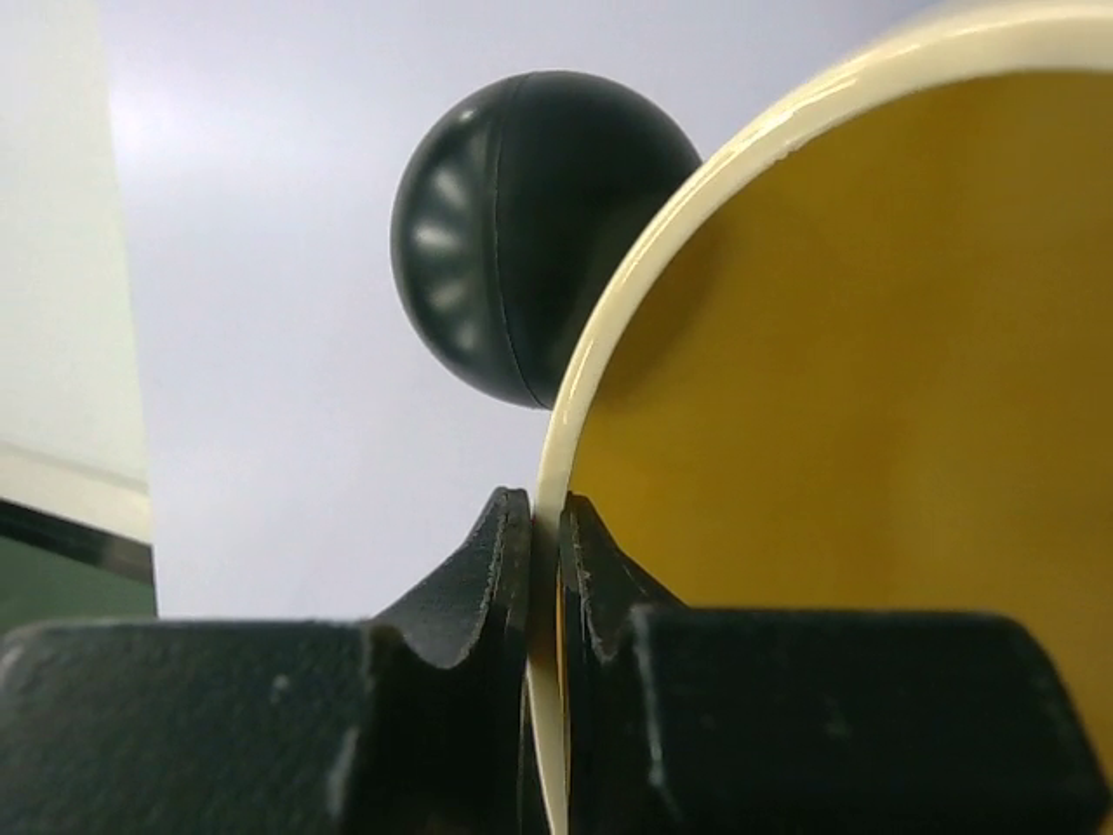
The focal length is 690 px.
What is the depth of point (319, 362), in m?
0.503
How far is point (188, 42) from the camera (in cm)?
47.2
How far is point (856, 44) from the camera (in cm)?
33.0
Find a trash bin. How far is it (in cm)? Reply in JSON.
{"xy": [696, 192], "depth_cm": 10.8}
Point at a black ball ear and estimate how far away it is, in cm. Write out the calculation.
Location: (522, 227)
Edges: (437, 356), (604, 79)
Size in pixels = √((604 − 437)² + (356 − 79)²) = 323 px
True size ≈ 6.4 cm
Depth = focal length × true size ÷ size in pixels = 690 × 6.4 ÷ 323 = 13.7 cm
